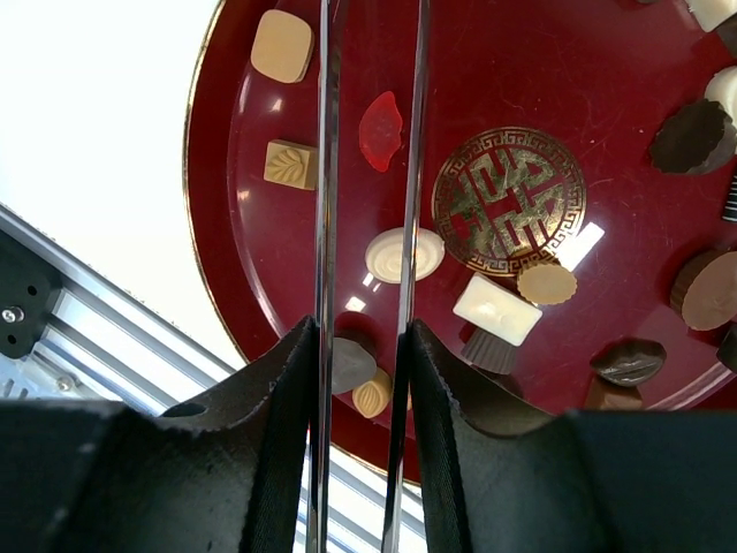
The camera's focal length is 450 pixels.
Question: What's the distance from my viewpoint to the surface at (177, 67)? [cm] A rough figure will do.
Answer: 22

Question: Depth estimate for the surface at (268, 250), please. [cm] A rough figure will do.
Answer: 24

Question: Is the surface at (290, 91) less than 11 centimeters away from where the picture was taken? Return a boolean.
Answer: False

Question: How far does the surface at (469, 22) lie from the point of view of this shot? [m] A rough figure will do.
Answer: 0.19

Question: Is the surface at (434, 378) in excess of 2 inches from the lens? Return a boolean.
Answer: True

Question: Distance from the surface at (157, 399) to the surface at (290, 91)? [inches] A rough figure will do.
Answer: 8

